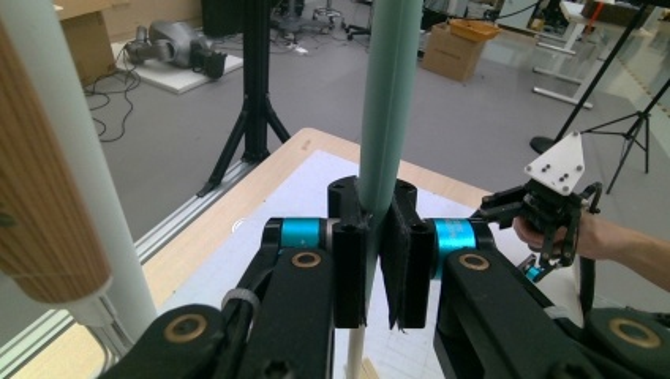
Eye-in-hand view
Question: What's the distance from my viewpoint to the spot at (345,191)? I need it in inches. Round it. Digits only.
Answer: 4

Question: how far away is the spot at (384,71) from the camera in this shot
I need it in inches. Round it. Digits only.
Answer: 3

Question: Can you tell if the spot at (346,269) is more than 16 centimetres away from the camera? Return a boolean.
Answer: false

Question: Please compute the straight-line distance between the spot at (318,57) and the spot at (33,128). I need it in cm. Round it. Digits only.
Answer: 307

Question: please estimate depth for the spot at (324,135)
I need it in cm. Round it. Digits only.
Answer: 79

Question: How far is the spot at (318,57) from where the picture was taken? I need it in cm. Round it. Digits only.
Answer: 293

